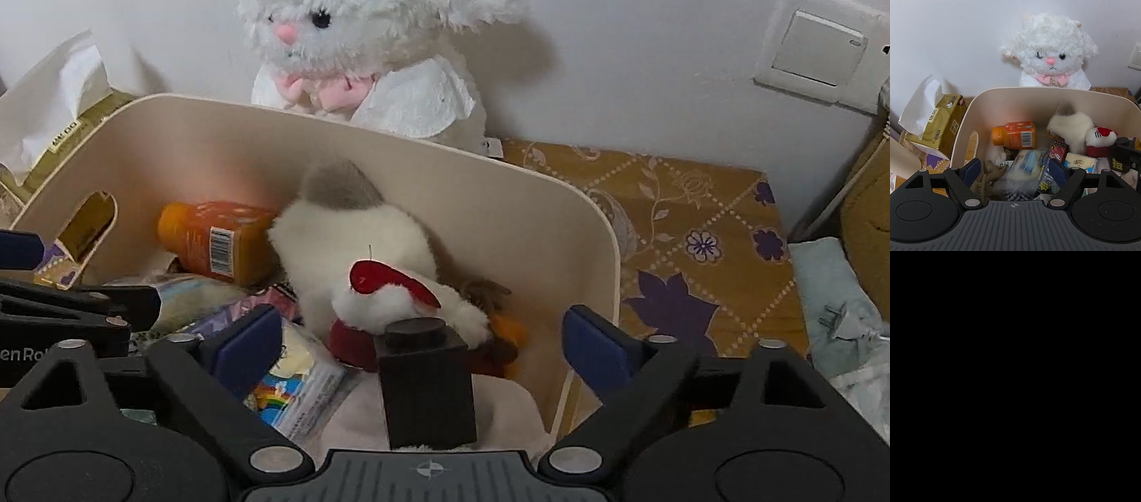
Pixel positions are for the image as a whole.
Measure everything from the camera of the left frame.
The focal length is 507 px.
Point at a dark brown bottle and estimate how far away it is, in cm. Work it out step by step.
Location: (430, 387)
Opposite edges: (380, 389), (471, 379)
Span in the image = sqrt((471 - 380)^2 + (389 - 379)^2) = 92 px
True span ≈ 3.2 cm
Depth = focal length * true span / span in the image = 507 * 3.2 / 92 = 17.6 cm
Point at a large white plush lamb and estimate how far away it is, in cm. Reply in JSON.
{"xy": [357, 22], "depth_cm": 23.5}
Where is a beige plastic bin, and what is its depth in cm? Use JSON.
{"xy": [596, 221], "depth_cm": 21.1}
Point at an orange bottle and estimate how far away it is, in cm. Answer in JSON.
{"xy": [216, 237], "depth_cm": 28.8}
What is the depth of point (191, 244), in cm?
29.4
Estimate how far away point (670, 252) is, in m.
0.34
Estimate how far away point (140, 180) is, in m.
0.30
